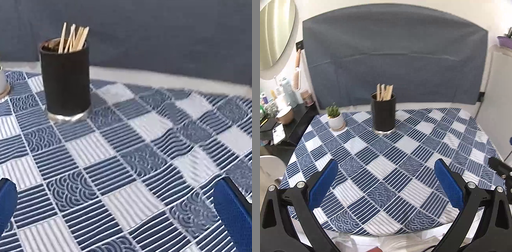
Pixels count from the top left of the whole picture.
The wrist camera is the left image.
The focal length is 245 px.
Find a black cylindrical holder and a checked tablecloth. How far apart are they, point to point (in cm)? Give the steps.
Black cylindrical holder: pixel (65, 83), depth: about 49.4 cm
Checked tablecloth: pixel (97, 181), depth: about 41.3 cm
Offset in the image plane: about 19.3 cm
Depth offset = 49.4 - 41.3 = 8.1 cm
Total distance = sqrt(offset in the image plane^2 + depth offset^2) = sqrt(19.3^2 + 8.1^2) = 20.9 cm
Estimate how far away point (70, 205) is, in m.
0.372
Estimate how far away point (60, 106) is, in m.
0.526
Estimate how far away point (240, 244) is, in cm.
7.6
